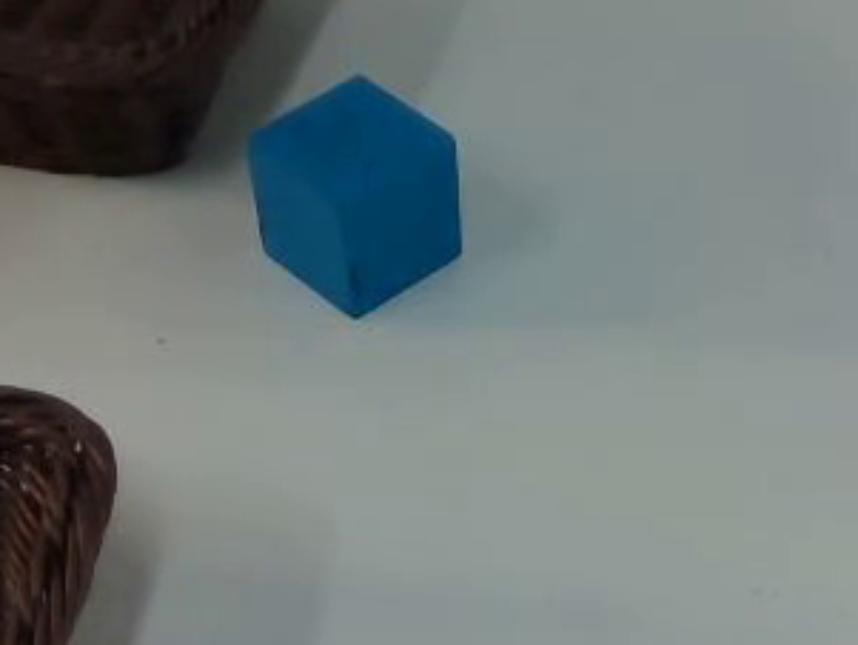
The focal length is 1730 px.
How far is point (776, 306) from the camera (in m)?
0.573
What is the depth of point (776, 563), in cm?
50.2
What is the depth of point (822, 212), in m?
0.604
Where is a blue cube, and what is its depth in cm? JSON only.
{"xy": [357, 192], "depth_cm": 53.9}
